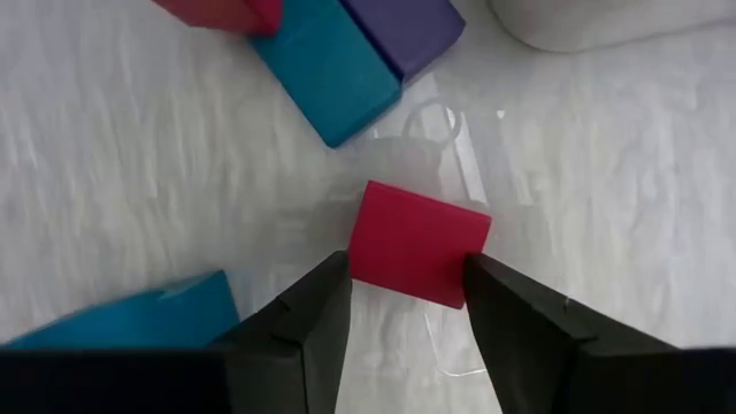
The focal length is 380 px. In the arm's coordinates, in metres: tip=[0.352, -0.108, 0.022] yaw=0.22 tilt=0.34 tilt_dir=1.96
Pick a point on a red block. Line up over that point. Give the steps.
Red block: at (418, 243)
Where the gripper would land: (402, 270)
Error right in the image: about 0.004 m
Error up in the image: about 0.008 m
Image right, in the arm's axes = (cos(yaw), sin(yaw)) = (cos(0.22), sin(0.22)) = (0.976, 0.218)
Image up, in the arm's axes = (-sin(yaw), cos(yaw)) = (-0.218, 0.976)
Move = error right * image right + error up * image up = 0.004 * (0.976, 0.218) + 0.008 * (-0.218, 0.976) = (0.002, 0.009) m
Target = tip + move = (0.352, -0.108) + (0.002, 0.009) = (0.354, -0.099) m
Distance to move = sqrt(0.002^2 + 0.009^2) = 0.009 m
Already lined up (within 0.02 m)? 0.009 < 0.02, so yes
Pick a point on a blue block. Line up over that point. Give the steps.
Blue block: at (328, 69)
Where the gripper would land: (402, 270)
Error right in the image: about -0.023 m
Error up in the image: about 0.061 m
Image right, in the arm's axes = (cos(yaw), sin(yaw)) = (cos(0.22), sin(0.22)) = (0.976, 0.218)
Image up, in the arm's axes = (-sin(yaw), cos(yaw)) = (-0.218, 0.976)
Move = error right * image right + error up * image up = -0.023 * (0.976, 0.218) + 0.061 * (-0.218, 0.976) = (-0.036, 0.055) m
Target = tip + move = (0.352, -0.108) + (-0.036, 0.055) = (0.316, -0.053) m
Distance to move = sqrt((-0.036)^2 + 0.055^2) = 0.066 m
Already lined up (within 0.02 m)? 0.066 >= 0.02, so no
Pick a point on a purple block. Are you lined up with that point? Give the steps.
Purple block: at (403, 25)
Where the gripper would land: (402, 270)
Error right in the image: about 0.000 m
Error up in the image: about 0.074 m
Image right, in the arm's axes = (cos(yaw), sin(yaw)) = (cos(0.22), sin(0.22)) = (0.976, 0.218)
Image up, in the arm's axes = (-sin(yaw), cos(yaw)) = (-0.218, 0.976)
Move = error right * image right + error up * image up = 0.000 * (0.976, 0.218) + 0.074 * (-0.218, 0.976) = (-0.016, 0.072) m
Target = tip + move = (0.352, -0.108) + (-0.016, 0.072) = (0.336, -0.036) m
Distance to move = sqrt((-0.016)^2 + 0.072^2) = 0.074 m
Lined up (within 0.02 m)? 0.074 >= 0.02, so no
